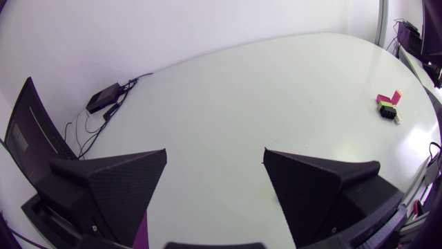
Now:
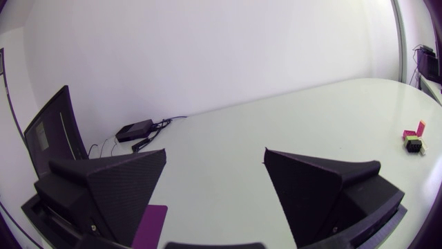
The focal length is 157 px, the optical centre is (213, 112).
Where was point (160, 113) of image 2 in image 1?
[125, 75]
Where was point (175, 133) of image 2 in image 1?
[142, 92]
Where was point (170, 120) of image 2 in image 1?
[137, 79]
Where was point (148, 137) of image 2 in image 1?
[117, 102]
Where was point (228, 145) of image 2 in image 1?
[196, 99]
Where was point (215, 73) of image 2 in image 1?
[177, 26]
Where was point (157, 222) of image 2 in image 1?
hidden
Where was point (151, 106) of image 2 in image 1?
[115, 69]
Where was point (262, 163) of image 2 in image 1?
[231, 116]
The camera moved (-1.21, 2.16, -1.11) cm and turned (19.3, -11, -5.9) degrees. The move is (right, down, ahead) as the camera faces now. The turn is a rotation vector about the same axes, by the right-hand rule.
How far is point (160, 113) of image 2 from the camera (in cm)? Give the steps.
Match in image 1: (125, 75)
Lens distortion: too large to triangulate
Estimated depth ≈ 89.0 cm
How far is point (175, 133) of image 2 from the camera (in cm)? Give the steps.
Match in image 1: (142, 92)
Lens distortion: too large to triangulate
Estimated depth ≈ 74.0 cm
